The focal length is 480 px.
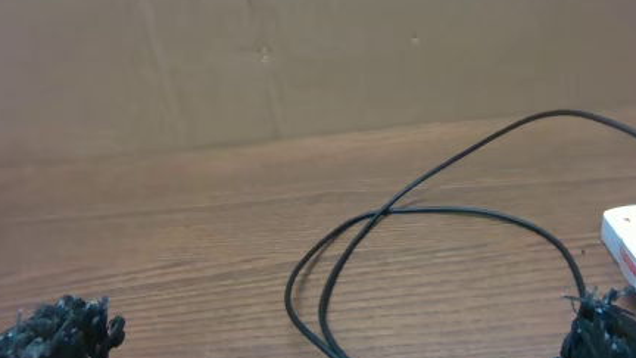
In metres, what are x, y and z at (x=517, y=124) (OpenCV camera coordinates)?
(0.243, -0.066, 0.568)

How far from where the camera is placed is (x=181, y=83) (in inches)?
25.40

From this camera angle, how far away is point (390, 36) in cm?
57.4

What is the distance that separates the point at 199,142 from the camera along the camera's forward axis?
0.682 m

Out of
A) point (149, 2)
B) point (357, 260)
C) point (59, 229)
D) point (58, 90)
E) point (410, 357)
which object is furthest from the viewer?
point (58, 90)

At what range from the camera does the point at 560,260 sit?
0.360 m

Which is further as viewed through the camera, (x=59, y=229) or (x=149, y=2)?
(x=149, y=2)

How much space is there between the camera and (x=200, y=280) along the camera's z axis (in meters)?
0.422

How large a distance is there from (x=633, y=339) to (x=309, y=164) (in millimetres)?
508

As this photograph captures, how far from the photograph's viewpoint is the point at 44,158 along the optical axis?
0.733 m

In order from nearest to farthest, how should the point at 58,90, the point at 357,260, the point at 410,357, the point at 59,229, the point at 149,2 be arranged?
the point at 410,357
the point at 357,260
the point at 59,229
the point at 149,2
the point at 58,90

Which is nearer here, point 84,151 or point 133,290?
point 133,290

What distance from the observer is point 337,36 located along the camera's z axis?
584 millimetres

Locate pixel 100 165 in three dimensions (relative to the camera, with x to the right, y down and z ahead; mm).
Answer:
(-308, -20, 694)

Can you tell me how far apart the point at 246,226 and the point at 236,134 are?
21.8 cm

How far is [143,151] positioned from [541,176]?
531mm

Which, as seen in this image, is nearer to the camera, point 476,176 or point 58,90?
point 476,176

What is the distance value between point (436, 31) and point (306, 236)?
0.300 meters

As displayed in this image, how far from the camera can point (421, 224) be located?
0.432m

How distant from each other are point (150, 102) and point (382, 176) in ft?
1.143

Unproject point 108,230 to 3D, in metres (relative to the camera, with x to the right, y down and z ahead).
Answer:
(-0.224, 0.055, 0.527)

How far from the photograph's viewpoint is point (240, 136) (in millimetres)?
669

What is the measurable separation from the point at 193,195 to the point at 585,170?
421 millimetres
